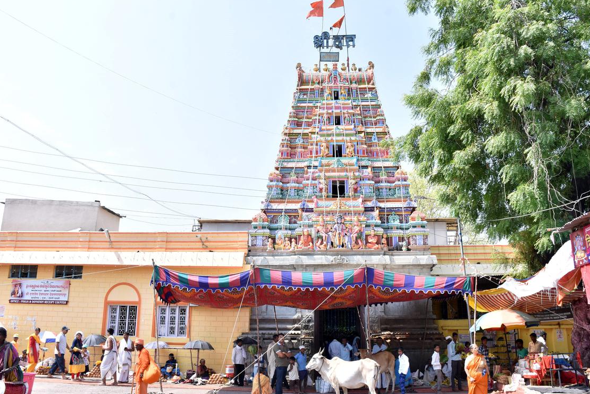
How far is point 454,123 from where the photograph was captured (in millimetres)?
12999

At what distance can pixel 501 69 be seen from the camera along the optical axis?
444 inches

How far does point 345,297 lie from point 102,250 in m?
10.4

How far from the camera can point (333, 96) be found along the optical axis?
24283mm

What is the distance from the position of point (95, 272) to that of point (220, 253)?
487 cm

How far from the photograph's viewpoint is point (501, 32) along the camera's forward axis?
11.3 m

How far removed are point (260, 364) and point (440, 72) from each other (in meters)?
10.5

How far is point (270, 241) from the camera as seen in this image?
19.4m

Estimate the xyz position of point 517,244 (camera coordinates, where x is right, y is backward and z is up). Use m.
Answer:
(6.26, -13.25, -1.32)

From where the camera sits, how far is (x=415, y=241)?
19.1 metres

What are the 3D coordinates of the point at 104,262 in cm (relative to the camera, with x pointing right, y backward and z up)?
(-731, -1814, -252)

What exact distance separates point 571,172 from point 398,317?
28.4ft

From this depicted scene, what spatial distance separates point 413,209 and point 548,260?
7594 millimetres

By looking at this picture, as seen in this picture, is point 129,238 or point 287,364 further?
point 129,238

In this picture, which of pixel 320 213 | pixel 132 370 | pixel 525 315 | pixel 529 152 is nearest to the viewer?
pixel 529 152

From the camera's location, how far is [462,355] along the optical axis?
45.8ft

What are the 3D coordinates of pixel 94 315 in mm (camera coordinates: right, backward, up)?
(-7575, -17925, -4476)

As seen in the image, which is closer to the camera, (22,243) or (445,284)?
(445,284)

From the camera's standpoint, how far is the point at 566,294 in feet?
35.3

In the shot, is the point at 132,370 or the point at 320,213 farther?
the point at 320,213

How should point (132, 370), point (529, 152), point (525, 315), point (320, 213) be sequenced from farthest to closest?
point (320, 213)
point (132, 370)
point (525, 315)
point (529, 152)

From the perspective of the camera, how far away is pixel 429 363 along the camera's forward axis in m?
15.6

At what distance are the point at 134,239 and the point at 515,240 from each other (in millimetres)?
13833
